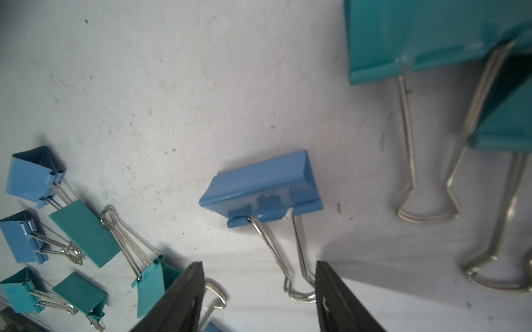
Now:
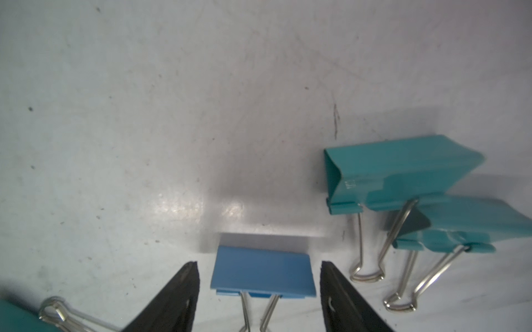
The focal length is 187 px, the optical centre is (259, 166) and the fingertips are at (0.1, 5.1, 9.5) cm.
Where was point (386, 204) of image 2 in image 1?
[451, 58]
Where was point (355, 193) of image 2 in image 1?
[389, 41]
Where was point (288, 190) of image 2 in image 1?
[299, 74]
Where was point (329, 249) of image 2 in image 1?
[360, 165]
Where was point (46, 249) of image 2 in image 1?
[102, 158]
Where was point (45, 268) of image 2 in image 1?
[103, 176]
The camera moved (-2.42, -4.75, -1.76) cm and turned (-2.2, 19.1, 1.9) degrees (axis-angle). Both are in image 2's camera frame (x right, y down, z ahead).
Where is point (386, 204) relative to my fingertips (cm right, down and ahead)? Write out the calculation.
Same point in image 1: (451, 58)
Lens distortion: small
Corrected for the turn = (451, 58) rotated by (2.2, -19.1, -1.9) degrees = (352, 69)
Parallax in y = 69 - 204 = -135 px
Pixels from centre = 69 - 166 = -97 px
Depth = (focal length × move down - pixels from centre × move ahead) / parallax = (187 × (-4.75) - (-97) × (-1.76)) / (-135) = (-888.25 - 170.72) / (-135) = -1058.97 / (-135) = 7.8 cm
Right of the camera = (x - centre x) × depth / focal length = (386 - 259) × 7.8 / 187 = 5.3 cm
Down from the camera = (y - centre y) × depth / focal length = (204 - 166) × 7.8 / 187 = 1.6 cm
From the fingertips = (right, down, depth) - fingertips = (5.3, 1.6, 7.8) - (0.1, 5.1, 9.5) = (5.2, -3.5, -1.7) cm
Between the fingers? no
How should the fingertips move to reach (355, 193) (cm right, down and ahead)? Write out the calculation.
Same point in image 1: (389, 41)
Lens distortion: small
Corrected for the turn = (389, 41) rotated by (2.2, -19.1, -1.9) degrees = (310, 47)
Parallax in y = 47 - 193 = -146 px
Pixels from centre = 47 - 166 = -119 px
Depth = (focal length × move down - pixels from centre × move ahead) / parallax = (187 × (-4.75) - (-119) × (-1.76)) / (-146) = (-888.25 - 209.44) / (-146) = -1097.69 / (-146) = 7.5 cm
Right of the camera = (x - centre x) × depth / focal length = (355 - 259) × 7.5 / 187 = 3.9 cm
Down from the camera = (y - centre y) × depth / focal length = (193 - 166) × 7.5 / 187 = 1.1 cm
From the fingertips = (right, down, depth) - fingertips = (3.9, 1.1, 7.5) - (0.1, 5.1, 9.5) = (3.8, -4.0, -2.0) cm
Between the fingers? no
